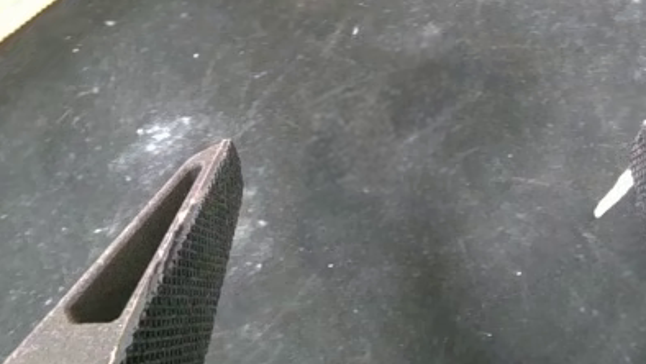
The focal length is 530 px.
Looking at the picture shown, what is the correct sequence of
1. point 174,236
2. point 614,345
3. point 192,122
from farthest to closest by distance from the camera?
point 192,122, point 614,345, point 174,236

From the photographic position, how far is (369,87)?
227mm

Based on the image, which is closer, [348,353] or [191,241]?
[191,241]

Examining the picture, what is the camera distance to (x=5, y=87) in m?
0.25

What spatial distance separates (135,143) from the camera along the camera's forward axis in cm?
23.9

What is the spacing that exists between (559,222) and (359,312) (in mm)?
90

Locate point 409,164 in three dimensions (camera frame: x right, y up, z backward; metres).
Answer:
(0.037, 0.007, -0.220)

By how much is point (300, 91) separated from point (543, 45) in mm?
107

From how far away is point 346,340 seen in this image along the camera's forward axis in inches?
8.47

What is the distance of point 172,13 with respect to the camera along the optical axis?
0.799 feet

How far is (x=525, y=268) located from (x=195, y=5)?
0.18m

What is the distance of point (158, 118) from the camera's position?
0.24 m

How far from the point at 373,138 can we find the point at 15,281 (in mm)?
160

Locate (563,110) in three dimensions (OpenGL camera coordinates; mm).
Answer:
(103, 31, -214)

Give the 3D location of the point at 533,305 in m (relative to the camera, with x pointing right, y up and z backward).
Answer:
(0.086, -0.050, -0.207)

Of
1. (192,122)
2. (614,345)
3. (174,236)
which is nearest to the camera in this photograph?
(174,236)

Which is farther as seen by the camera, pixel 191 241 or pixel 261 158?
pixel 261 158

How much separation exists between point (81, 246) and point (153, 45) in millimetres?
92

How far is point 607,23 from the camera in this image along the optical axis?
0.709 feet

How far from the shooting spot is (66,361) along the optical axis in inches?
2.81

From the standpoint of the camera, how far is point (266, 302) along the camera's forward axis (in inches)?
8.81

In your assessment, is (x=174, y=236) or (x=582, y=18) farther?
(x=582, y=18)

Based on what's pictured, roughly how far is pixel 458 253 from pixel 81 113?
0.567 feet
